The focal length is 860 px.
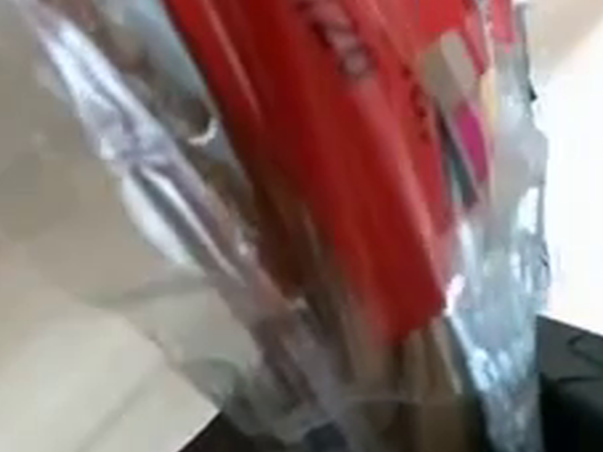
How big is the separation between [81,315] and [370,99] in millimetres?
100

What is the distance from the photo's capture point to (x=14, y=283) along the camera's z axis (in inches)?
5.69

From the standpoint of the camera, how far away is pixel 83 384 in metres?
0.16

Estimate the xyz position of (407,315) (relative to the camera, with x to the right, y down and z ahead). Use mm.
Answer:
(9, 7, 71)

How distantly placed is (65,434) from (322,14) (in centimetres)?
11.2

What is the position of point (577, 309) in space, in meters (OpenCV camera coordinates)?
(0.119, 0.035, 0.371)

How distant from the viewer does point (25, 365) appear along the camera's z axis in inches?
5.82

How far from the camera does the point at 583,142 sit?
0.36 m

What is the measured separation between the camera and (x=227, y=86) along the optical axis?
7.2 centimetres

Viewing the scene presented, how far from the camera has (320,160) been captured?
0.07 metres

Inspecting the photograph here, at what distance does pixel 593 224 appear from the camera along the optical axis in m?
0.38

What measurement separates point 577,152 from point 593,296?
0.07 m

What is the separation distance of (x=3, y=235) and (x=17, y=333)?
17 millimetres

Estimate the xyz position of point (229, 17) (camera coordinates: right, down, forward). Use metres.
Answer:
(-0.006, -0.017, 0.070)

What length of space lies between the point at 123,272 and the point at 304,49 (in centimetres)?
10.1

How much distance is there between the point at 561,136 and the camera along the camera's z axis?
339 millimetres

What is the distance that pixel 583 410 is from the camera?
6.0cm
